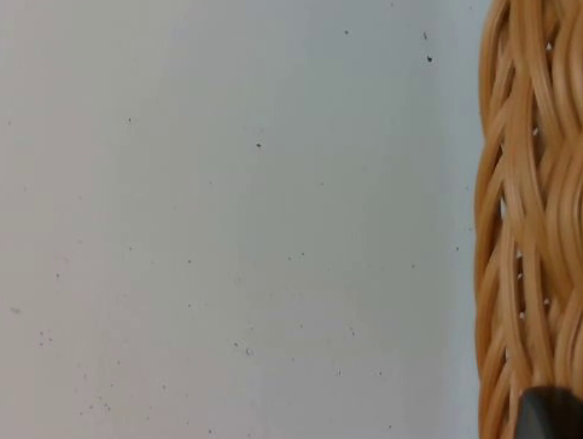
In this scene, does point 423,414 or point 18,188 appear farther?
point 423,414

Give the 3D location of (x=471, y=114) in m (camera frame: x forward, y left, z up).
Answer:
(0.349, -0.085, 0.050)

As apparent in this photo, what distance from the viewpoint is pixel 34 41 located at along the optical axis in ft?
0.890

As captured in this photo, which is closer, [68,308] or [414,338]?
[68,308]

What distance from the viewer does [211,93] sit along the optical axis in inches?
11.68

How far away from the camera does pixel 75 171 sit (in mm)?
274

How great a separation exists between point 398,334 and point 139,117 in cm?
14.3

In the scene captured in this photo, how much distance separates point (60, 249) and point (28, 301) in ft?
0.068

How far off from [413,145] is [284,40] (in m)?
0.075

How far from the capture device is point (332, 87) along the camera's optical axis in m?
0.319

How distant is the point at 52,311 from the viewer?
267 millimetres

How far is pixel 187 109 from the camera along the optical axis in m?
0.292

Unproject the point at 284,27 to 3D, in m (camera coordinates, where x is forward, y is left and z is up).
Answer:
(0.312, 0.003, 0.080)

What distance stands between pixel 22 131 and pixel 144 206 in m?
0.049

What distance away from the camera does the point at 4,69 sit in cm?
26.6

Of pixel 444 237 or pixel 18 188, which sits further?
pixel 444 237

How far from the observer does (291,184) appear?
308mm

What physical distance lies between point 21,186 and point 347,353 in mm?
144

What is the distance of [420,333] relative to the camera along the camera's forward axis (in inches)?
12.98

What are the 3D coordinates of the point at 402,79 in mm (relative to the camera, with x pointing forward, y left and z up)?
(335, -50, 64)

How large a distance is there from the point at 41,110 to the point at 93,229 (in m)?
0.046
